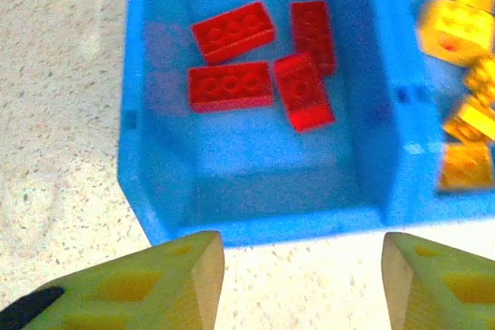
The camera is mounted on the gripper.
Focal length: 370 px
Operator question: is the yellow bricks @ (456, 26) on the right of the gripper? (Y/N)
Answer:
Y
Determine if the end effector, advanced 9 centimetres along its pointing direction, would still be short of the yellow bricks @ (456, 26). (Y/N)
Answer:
Y
